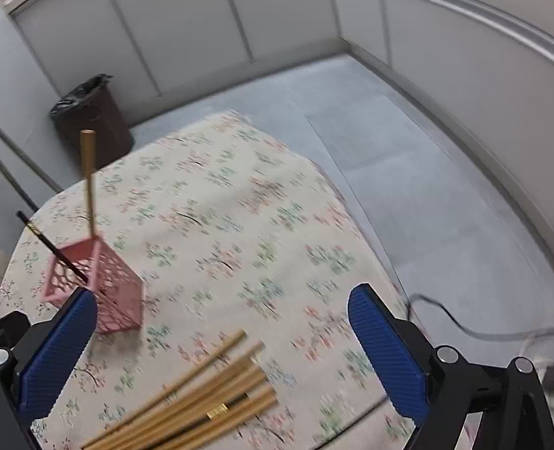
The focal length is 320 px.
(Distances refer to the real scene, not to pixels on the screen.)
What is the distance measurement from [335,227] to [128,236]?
28.8 centimetres

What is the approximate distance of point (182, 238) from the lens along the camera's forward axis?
407 mm

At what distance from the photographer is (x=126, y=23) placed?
2.932ft

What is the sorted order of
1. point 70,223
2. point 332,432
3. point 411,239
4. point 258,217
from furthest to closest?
point 411,239, point 70,223, point 258,217, point 332,432

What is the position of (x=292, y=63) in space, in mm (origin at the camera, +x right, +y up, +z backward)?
(85, 679, -1213)

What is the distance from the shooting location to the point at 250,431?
0.244m

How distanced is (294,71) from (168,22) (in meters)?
0.553

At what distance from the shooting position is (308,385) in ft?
0.865

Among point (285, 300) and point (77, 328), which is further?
point (285, 300)

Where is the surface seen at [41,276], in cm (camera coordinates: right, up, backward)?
(-38.8, -9.6, -41.5)

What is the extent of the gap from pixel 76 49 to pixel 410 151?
4.024 feet

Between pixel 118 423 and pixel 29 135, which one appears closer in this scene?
pixel 118 423

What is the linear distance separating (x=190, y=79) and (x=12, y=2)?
843mm

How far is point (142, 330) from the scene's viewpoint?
330 mm

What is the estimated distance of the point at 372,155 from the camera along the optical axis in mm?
811

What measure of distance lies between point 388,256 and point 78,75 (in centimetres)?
126.3

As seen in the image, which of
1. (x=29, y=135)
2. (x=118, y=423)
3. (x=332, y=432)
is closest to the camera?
(x=332, y=432)

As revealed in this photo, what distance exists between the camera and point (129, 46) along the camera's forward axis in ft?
3.170

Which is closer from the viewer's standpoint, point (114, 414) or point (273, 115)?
point (114, 414)

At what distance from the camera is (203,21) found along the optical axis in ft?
3.224

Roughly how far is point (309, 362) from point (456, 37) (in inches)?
27.95

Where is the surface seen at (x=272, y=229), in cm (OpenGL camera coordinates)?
(-0.6, -0.6, -38.5)

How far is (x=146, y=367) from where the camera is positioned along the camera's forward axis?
0.299 meters
